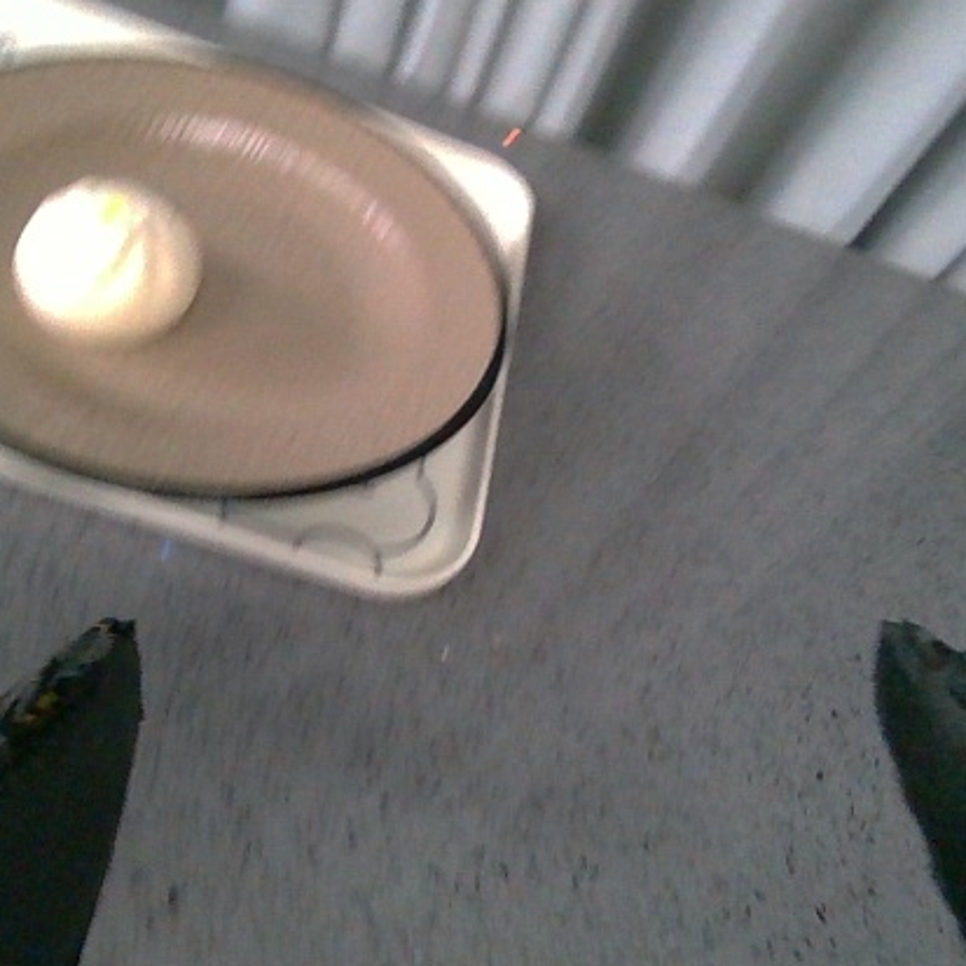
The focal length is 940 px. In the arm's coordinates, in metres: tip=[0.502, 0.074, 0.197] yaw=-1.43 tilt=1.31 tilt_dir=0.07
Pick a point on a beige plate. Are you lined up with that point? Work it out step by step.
Beige plate: pixel (333, 352)
Going straight down, the gripper lands: below the image
Offset right in the image ≈ 0.000 m
Offset up in the image ≈ 0.207 m
Image right, in the arm's axes = (cos(yaw), sin(yaw)) = (cos(-1.43), sin(-1.43)) = (0.140, -0.990)
Image up, in the arm's axes = (-sin(yaw), cos(yaw)) = (0.990, 0.140)
Move = offset right * image right + offset up * image up = 0.000 * (0.140, -0.990) + 0.207 * (0.990, 0.140) = (0.205, 0.029) m
New position = tip + move = (0.502, 0.074) + (0.205, 0.029) = (0.707, 0.103) m
Distance to move = sqrt(0.205^2 + 0.029^2) = 0.207 m
Lined up (within 0.02 m)? 0.207 >= 0.02, so no
